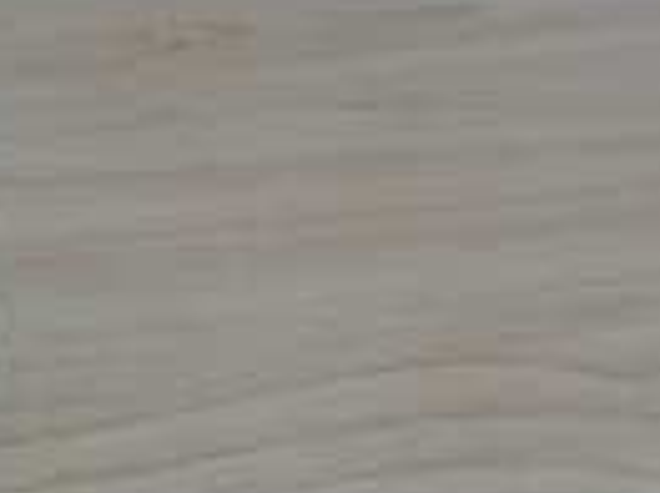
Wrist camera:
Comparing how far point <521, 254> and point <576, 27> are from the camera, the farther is point <576, 27>.
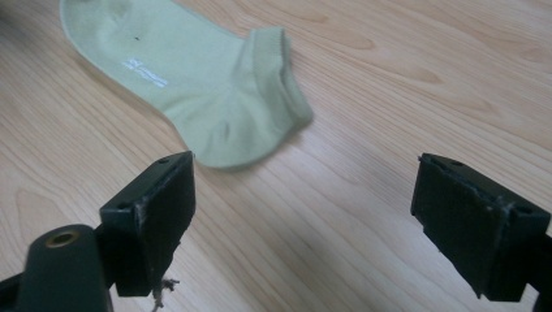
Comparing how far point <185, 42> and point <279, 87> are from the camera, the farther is point <185, 42>.
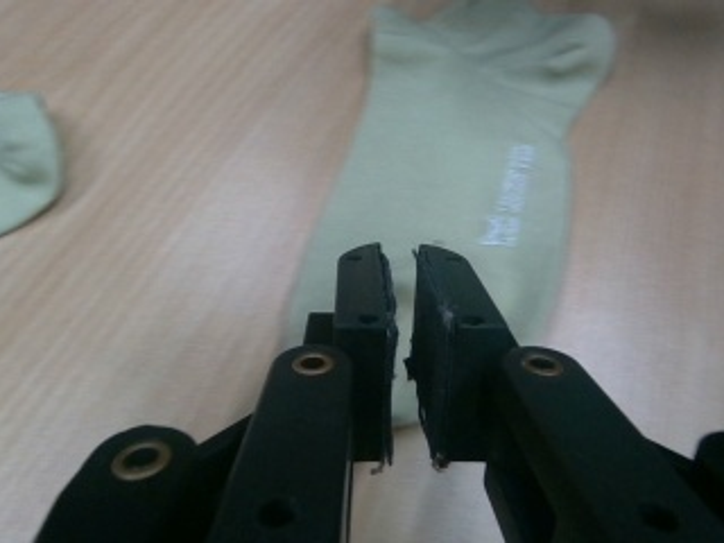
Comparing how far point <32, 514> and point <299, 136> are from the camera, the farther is point <299, 136>.
